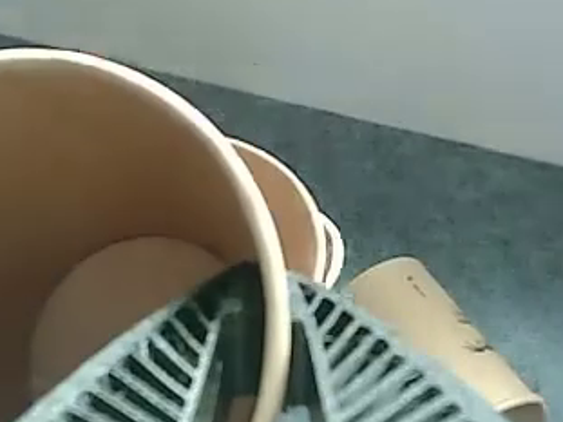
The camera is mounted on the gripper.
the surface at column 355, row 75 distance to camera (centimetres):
46.5
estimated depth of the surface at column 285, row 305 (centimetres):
11.8
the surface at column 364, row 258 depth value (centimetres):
45.0
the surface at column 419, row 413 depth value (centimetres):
9.7
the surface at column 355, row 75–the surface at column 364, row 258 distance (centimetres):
10.5
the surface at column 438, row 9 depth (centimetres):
41.0
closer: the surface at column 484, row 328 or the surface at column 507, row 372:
surface at column 507, row 372
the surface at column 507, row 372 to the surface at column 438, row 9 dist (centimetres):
18.4
